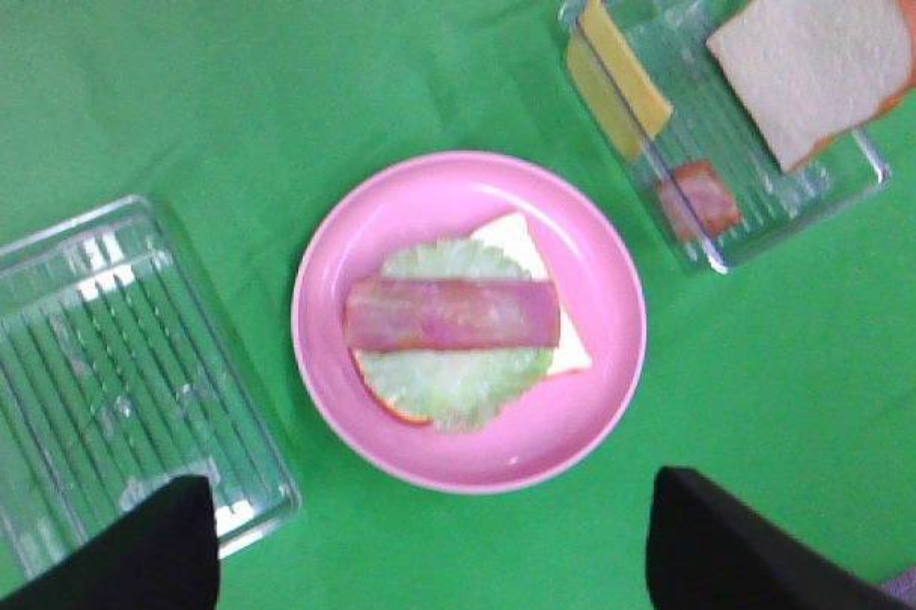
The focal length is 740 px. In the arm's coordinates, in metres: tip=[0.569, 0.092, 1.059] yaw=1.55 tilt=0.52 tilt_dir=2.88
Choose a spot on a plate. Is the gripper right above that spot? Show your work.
Plate: pixel (431, 196)
Where the gripper would land: (343, 457)
Offset right in the image ≈ 0.050 m
Offset up in the image ≈ 0.160 m
Image right, in the arm's axes = (cos(yaw), sin(yaw)) = (cos(1.55), sin(1.55)) = (0.021, 1.000)
Image up, in the arm's axes = (-sin(yaw), cos(yaw)) = (-1.000, 0.021)
Move = offset right · image right + offset up · image up = 0.050 · (0.021, 1.000) + 0.160 · (-1.000, 0.021) = (-0.159, 0.053) m
Target = tip + move = (0.569, 0.092) + (-0.159, 0.053) = (0.410, 0.145) m
Length of the move = √((-0.159)² + 0.053²) = 0.168 m
Lined up (within 0.02 m)? 0.168 ≥ 0.02, so no
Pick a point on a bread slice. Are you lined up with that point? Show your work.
Bread slice: pixel (814, 67)
Where the gripper would land: (343, 457)
Offset right in the image ≈ 0.271 m
Offset up in the image ≈ 0.236 m
Image right, in the arm's axes = (cos(yaw), sin(yaw)) = (cos(1.55), sin(1.55)) = (0.021, 1.000)
Image up, in the arm's axes = (-sin(yaw), cos(yaw)) = (-1.000, 0.021)
Move = offset right · image right + offset up · image up = 0.271 · (0.021, 1.000) + 0.236 · (-1.000, 0.021) = (-0.230, 0.276) m
Target = tip + move = (0.569, 0.092) + (-0.230, 0.276) = (0.339, 0.368) m
Length of the move = √((-0.230)² + 0.276²) = 0.359 m
Lined up (within 0.02 m)? 0.359 ≥ 0.02, so no
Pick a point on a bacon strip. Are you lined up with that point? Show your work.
Bacon strip: pixel (395, 315)
Where the gripper would land: (343, 457)
Offset right in the image ≈ 0.026 m
Offset up in the image ≈ 0.081 m
Image right, in the arm's axes = (cos(yaw), sin(yaw)) = (cos(1.55), sin(1.55)) = (0.021, 1.000)
Image up, in the arm's axes = (-sin(yaw), cos(yaw)) = (-1.000, 0.021)
Move = offset right · image right + offset up · image up = 0.026 · (0.021, 1.000) + 0.081 · (-1.000, 0.021) = (-0.080, 0.028) m
Target = tip + move = (0.569, 0.092) + (-0.080, 0.028) = (0.489, 0.120) m
Length of the move = √((-0.080)² + 0.028²) = 0.085 m
Lined up (within 0.02 m)? 0.085 ≥ 0.02, so no
